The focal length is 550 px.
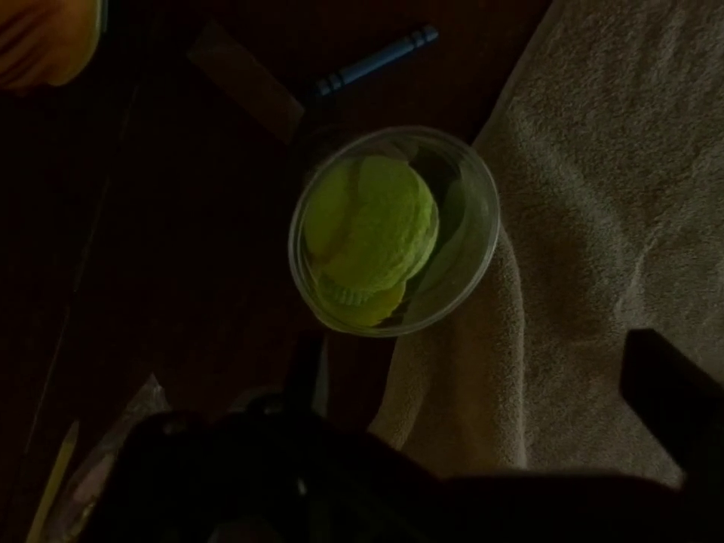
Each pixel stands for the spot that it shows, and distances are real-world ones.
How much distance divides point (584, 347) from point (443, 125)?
23.3 centimetres

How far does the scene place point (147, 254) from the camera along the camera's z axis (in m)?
0.32

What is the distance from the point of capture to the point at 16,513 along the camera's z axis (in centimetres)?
36.5

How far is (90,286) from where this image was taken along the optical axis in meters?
0.32

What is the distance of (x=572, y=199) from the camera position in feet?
1.23

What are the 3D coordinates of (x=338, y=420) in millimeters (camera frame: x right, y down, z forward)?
(-18, 113, 420)

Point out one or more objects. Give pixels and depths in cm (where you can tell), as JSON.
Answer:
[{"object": "clear plastic cup", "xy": [452, 276]}, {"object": "yellow-green ball", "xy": [377, 227], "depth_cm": 23.5}, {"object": "blue crayon", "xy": [374, 61], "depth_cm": 30.5}, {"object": "thin yellow stick", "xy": [53, 480], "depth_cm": 36.1}]

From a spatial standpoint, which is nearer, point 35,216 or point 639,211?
point 35,216

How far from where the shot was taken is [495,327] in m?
0.39

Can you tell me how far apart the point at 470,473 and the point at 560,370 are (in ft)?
0.38

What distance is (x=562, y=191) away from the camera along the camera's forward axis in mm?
368

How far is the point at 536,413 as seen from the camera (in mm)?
481

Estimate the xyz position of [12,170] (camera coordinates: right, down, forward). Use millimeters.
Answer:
(-173, -50, 279)

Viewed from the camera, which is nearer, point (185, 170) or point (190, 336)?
point (185, 170)

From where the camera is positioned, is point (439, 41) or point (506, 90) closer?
point (439, 41)

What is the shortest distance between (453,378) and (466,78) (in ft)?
0.70

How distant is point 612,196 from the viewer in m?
0.40

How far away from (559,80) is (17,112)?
11.85 inches
